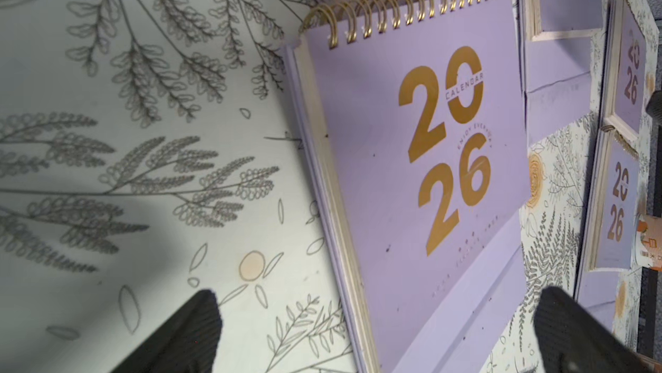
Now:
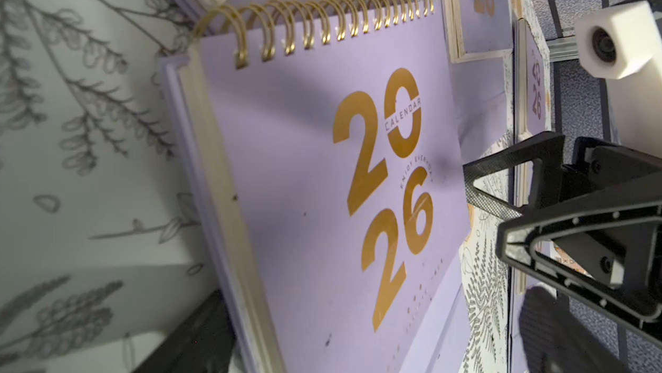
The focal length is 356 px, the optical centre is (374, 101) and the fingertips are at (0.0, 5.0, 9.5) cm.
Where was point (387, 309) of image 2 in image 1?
[439, 242]
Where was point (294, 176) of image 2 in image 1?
[367, 127]
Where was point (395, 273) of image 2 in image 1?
[448, 216]
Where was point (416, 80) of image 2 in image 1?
[479, 57]
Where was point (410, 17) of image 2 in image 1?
[476, 0]
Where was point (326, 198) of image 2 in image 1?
[390, 146]
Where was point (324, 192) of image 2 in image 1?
[389, 141]
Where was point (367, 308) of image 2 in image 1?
[421, 235]
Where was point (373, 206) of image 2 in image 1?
[431, 159]
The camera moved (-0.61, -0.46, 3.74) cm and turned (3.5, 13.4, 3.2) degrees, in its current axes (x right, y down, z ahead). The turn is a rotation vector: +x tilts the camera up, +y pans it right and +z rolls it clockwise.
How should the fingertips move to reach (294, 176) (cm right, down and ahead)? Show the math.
Match in image 1: (367, 127)
Lens distortion: small, but non-square pixels can throw off triangulation
Estimated depth ≈ 9.7 cm
Right of the camera = (x - centre x) × depth / focal length = (294 - 374) × 9.7 / 356 = -2.2 cm
Down from the camera = (y - centre y) × depth / focal length = (176 - 101) × 9.7 / 356 = 2.0 cm
From the fingertips = (right, down, depth) - fingertips = (-2.2, 2.0, 9.7) - (0.0, 5.0, 9.5) = (-2.2, -3.0, 0.2) cm
Between the fingers? no
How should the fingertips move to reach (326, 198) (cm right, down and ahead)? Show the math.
Match in image 1: (390, 146)
Lens distortion: small, but non-square pixels can throw off triangulation
Estimated depth ≈ 10.8 cm
Right of the camera = (x - centre x) × depth / focal length = (326 - 374) × 10.8 / 356 = -1.5 cm
Down from the camera = (y - centre y) × depth / focal length = (198 - 101) × 10.8 / 356 = 2.9 cm
From the fingertips = (right, down, depth) - fingertips = (-1.5, 2.9, 10.8) - (0.0, 5.0, 9.5) = (-1.5, -2.1, 1.3) cm
Between the fingers? no
